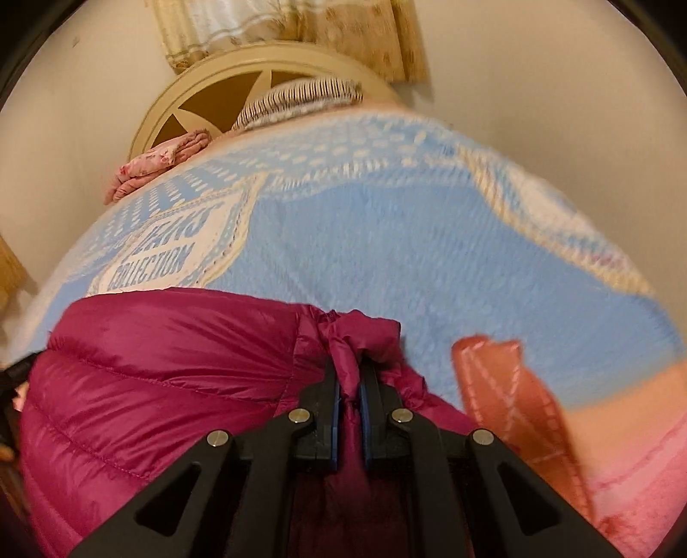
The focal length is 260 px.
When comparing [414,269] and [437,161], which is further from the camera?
[437,161]

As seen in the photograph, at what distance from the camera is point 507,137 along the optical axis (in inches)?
45.27

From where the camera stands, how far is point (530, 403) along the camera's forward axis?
0.089m

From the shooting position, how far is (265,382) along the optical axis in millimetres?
115

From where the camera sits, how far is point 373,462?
6.1 centimetres

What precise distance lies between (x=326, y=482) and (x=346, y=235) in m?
0.185

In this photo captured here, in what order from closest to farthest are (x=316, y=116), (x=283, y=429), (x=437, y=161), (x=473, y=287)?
1. (x=283, y=429)
2. (x=473, y=287)
3. (x=437, y=161)
4. (x=316, y=116)

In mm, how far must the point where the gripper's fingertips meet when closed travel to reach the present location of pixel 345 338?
27

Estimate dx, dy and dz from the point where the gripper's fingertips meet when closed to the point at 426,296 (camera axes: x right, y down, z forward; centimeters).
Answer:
(4.9, -3.5, 2.9)

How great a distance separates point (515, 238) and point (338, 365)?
18.6cm

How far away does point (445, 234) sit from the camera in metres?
0.199

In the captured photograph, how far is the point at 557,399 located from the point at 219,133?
1.699 meters

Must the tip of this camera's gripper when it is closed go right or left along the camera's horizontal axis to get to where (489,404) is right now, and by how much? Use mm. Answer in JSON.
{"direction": "right", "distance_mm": 63}

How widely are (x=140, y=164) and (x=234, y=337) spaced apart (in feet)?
4.167

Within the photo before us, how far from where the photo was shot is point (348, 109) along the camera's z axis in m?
0.839

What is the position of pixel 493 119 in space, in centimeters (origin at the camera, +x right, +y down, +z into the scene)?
(95.5, -112.9, 121.5)

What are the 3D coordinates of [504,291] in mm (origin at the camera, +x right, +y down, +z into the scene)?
(105, -3, 150)

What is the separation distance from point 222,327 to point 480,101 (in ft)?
5.971

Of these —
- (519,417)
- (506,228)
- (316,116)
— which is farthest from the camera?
(316,116)

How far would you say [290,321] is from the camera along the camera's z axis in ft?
0.439

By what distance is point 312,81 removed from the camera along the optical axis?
0.936 m

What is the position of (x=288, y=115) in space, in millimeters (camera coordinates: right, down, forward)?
(-247, -778, 930)

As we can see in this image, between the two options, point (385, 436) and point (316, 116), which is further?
point (316, 116)

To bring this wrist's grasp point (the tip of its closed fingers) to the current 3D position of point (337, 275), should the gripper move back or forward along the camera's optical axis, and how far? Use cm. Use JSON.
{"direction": "forward", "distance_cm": 5.6}

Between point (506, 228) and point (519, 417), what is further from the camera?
point (506, 228)

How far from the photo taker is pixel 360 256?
195 mm

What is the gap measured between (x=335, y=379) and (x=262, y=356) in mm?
45
